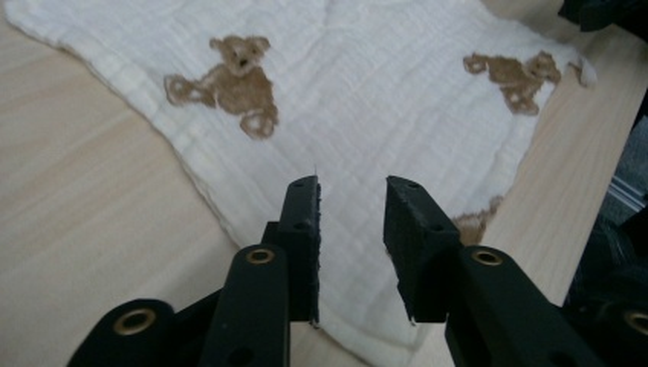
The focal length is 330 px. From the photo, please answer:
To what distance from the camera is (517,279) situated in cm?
6.3

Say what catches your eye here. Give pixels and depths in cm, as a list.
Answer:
- cloth (367, 92): 21.3 cm

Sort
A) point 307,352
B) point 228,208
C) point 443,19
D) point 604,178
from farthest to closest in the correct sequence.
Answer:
point 443,19, point 604,178, point 228,208, point 307,352

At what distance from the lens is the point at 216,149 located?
0.575ft

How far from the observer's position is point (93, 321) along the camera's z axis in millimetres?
129

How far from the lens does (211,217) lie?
15.7cm

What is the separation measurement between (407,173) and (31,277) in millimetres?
179

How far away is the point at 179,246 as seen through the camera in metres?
0.15

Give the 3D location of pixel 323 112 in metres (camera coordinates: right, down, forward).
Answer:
(-0.001, -0.043, 0.199)

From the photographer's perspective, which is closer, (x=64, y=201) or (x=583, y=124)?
(x=64, y=201)

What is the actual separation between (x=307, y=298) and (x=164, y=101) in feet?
0.51

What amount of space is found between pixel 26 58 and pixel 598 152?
1.167 feet

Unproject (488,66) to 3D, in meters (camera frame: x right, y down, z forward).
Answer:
(0.123, -0.088, 0.247)

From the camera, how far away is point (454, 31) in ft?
0.86

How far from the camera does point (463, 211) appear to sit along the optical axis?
0.18 metres

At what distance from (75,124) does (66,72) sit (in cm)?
3.9

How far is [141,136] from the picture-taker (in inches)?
6.77

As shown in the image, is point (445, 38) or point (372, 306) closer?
point (372, 306)
